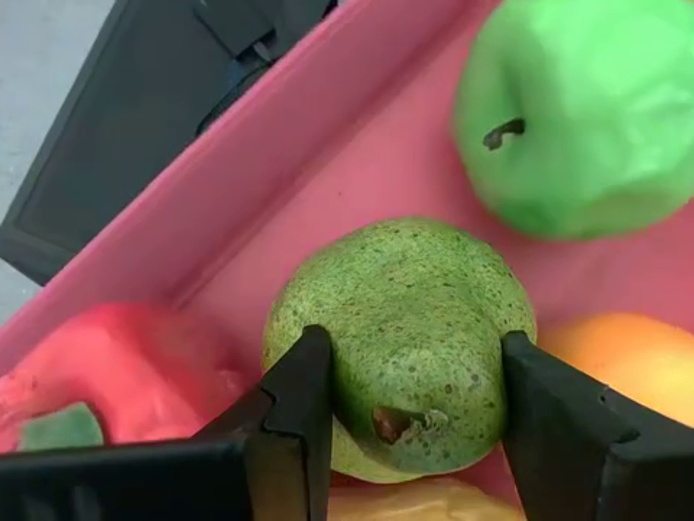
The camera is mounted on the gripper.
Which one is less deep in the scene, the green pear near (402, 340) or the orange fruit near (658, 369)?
green pear
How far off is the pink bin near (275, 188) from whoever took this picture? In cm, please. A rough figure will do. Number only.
17
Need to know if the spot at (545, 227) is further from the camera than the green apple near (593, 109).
yes
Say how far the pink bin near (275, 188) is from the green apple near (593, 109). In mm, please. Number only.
105
